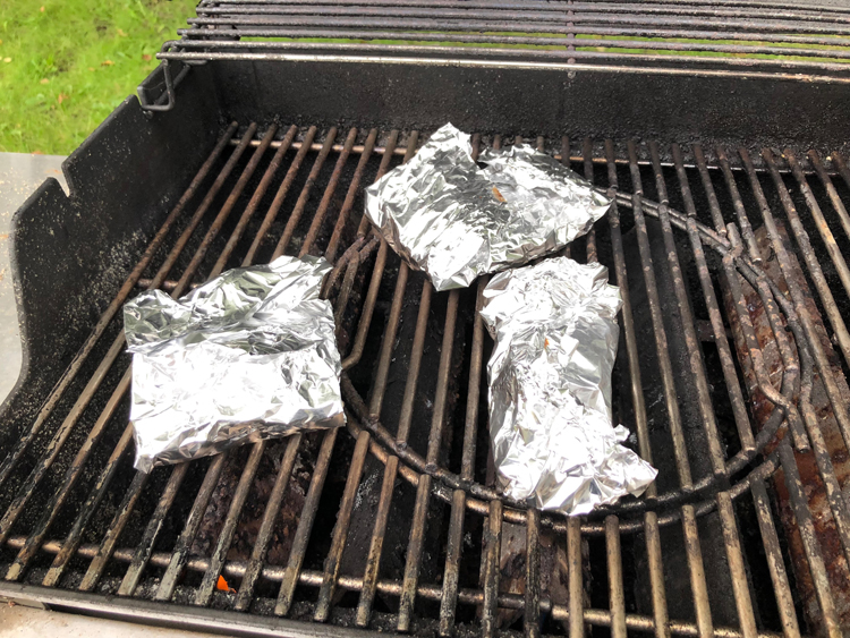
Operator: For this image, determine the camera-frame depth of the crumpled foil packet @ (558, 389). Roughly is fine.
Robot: Roughly 0.44m.
